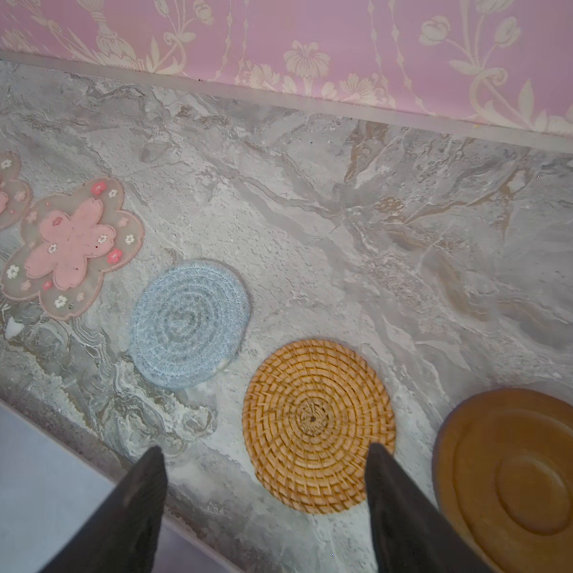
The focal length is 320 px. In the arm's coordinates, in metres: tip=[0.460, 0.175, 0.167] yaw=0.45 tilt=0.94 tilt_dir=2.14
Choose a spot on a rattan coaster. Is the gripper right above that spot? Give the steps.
Rattan coaster: pixel (318, 426)
Spot straight below the gripper: (294, 456)
Error right in the image ~ 0.017 m
Error up in the image ~ 0.017 m
Image right, in the arm's axes = (cos(yaw), sin(yaw)) = (cos(0.45), sin(0.45)) = (0.900, 0.435)
Image up, in the arm's axes = (-sin(yaw), cos(yaw)) = (-0.435, 0.900)
Move = error right * image right + error up * image up = 0.017 * (0.900, 0.435) + 0.017 * (-0.435, 0.900) = (0.008, 0.023) m
Goal = tip + move = (0.460, 0.175) + (0.008, 0.023) = (0.468, 0.198) m
Length of the move = sqrt(0.008**2 + 0.023**2) = 0.024 m
Lined up (within 0.02 m)? 0.024 >= 0.02, so no
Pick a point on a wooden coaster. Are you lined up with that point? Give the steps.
Wooden coaster: pixel (541, 481)
Spot straight below the gripper: (294, 456)
Error right in the image ~ 0.150 m
Error up in the image ~ -0.015 m
Image right, in the arm's axes = (cos(yaw), sin(yaw)) = (cos(0.45), sin(0.45)) = (0.900, 0.435)
Image up, in the arm's axes = (-sin(yaw), cos(yaw)) = (-0.435, 0.900)
Move = error right * image right + error up * image up = 0.150 * (0.900, 0.435) + (-0.015) * (-0.435, 0.900) = (0.142, 0.052) m
Goal = tip + move = (0.460, 0.175) + (0.142, 0.052) = (0.602, 0.227) m
Length of the move = sqrt(0.142**2 + 0.052**2) = 0.151 m
Lined up (within 0.02 m)? 0.151 >= 0.02, so no
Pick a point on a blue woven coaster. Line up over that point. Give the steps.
Blue woven coaster: pixel (189, 323)
Spot straight below the gripper: (294, 456)
Error right in the image ~ -0.084 m
Error up in the image ~ 0.095 m
Image right, in the arm's axes = (cos(yaw), sin(yaw)) = (cos(0.45), sin(0.45)) = (0.900, 0.435)
Image up, in the arm's axes = (-sin(yaw), cos(yaw)) = (-0.435, 0.900)
Move = error right * image right + error up * image up = -0.084 * (0.900, 0.435) + 0.095 * (-0.435, 0.900) = (-0.117, 0.049) m
Goal = tip + move = (0.460, 0.175) + (-0.117, 0.049) = (0.343, 0.224) m
Length of the move = sqrt((-0.117)**2 + 0.049**2) = 0.127 m
Lined up to begin with (within 0.02 m)? 0.127 >= 0.02, so no
